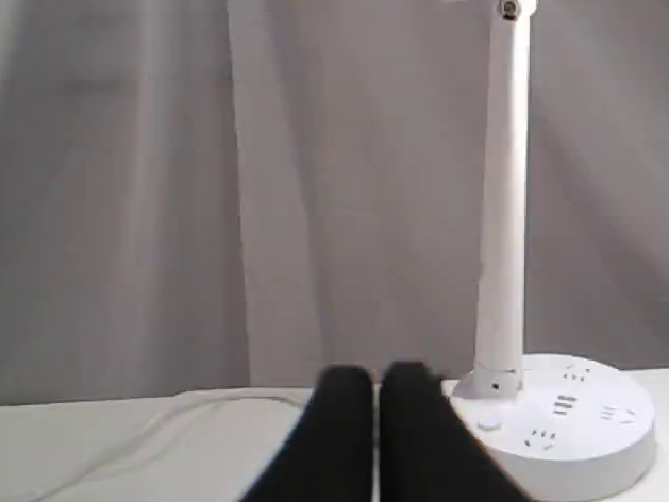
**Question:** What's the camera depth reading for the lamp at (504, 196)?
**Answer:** 0.63 meters

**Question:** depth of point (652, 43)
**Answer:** 1.46 meters

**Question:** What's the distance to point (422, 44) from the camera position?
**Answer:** 1.41 meters

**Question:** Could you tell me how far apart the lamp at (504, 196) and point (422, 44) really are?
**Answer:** 0.82 meters

